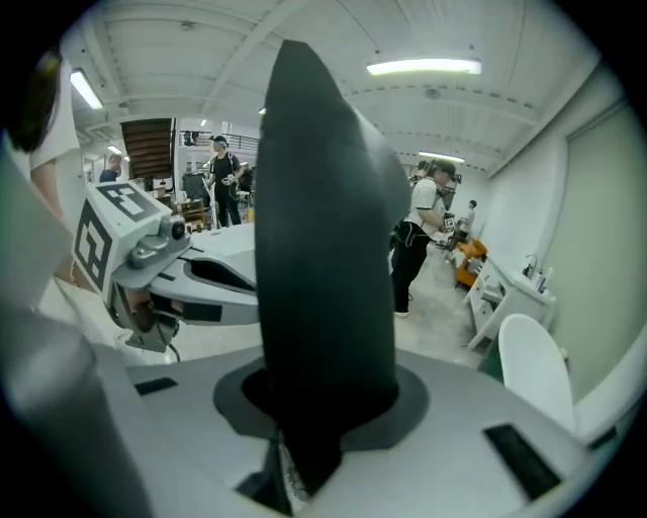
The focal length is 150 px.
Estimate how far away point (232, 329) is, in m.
1.07
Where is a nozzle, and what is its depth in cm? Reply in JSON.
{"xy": [325, 272], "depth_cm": 6.1}
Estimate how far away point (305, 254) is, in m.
0.06
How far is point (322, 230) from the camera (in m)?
0.06
